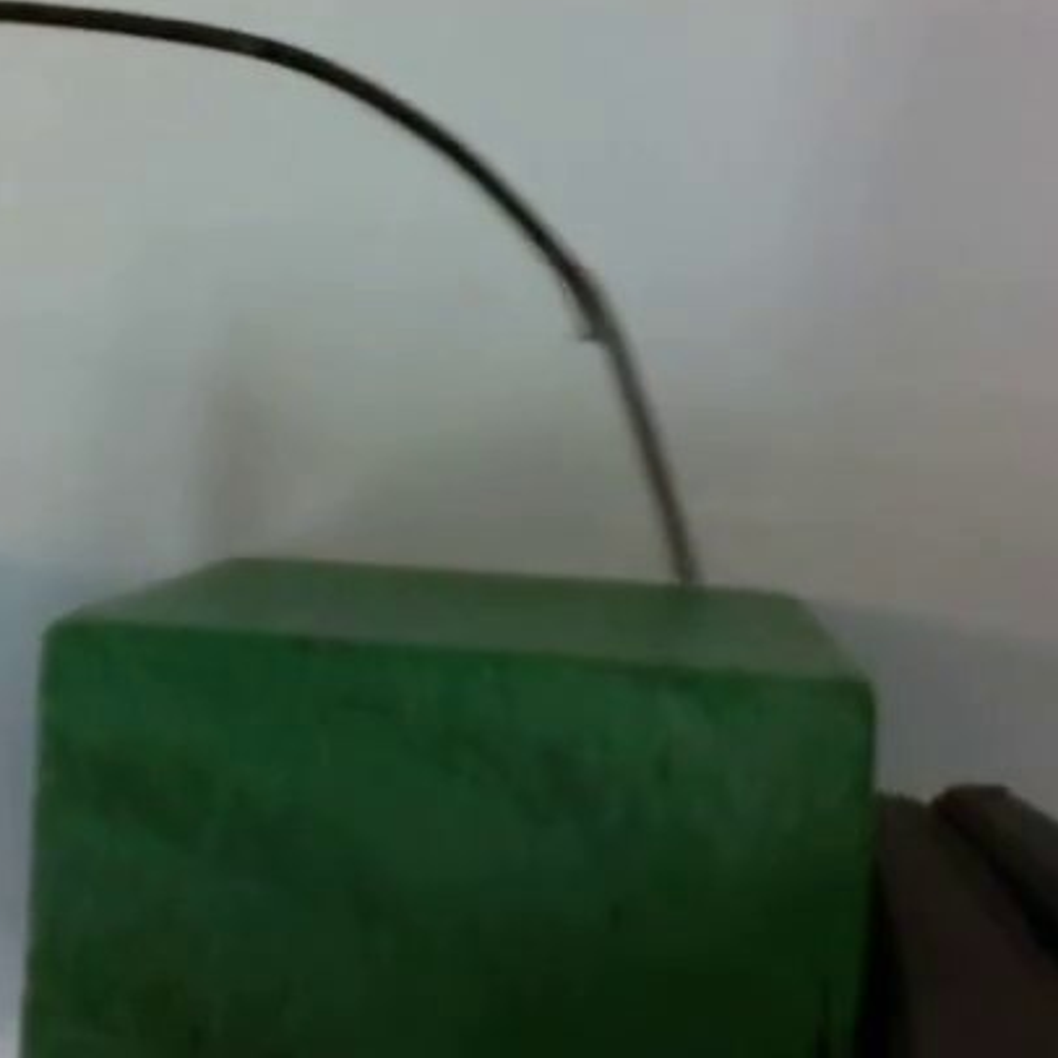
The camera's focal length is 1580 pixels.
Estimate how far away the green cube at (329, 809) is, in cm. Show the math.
Real span: about 4.9 cm
Edges: (37, 809), (871, 809)
Span in the image = 871 - 37 = 834 px
Depth = focal length * real span / span in the image = 1580 * 4.9 / 834 = 9.3 cm
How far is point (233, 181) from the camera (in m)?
0.148
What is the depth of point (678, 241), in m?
0.139
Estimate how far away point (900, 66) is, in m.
0.135
